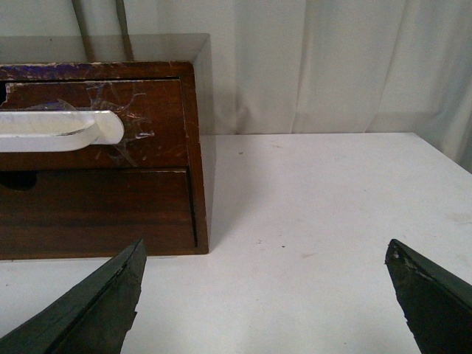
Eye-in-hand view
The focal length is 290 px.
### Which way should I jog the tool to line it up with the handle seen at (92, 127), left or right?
left

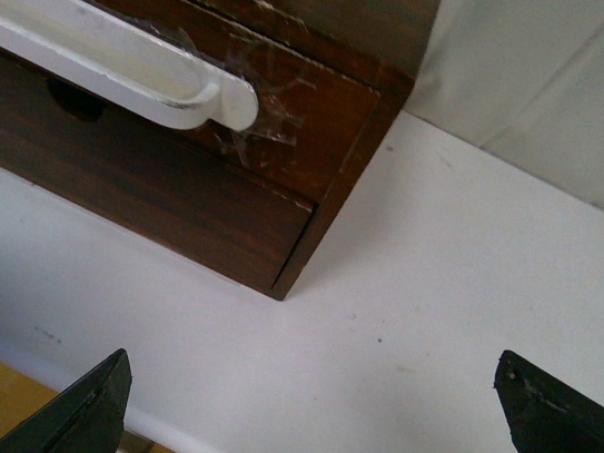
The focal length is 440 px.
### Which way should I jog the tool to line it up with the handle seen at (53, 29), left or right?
left

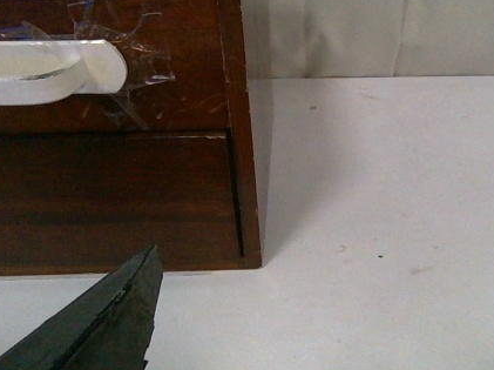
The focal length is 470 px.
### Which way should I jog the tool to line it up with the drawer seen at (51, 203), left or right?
left

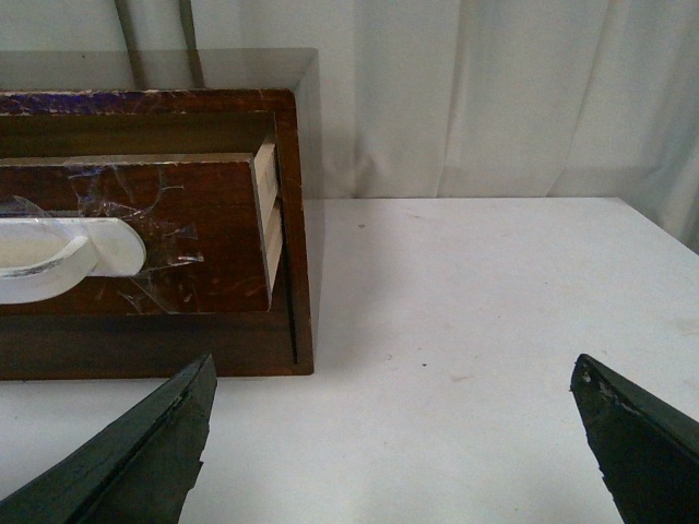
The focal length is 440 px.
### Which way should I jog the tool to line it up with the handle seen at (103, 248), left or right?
left

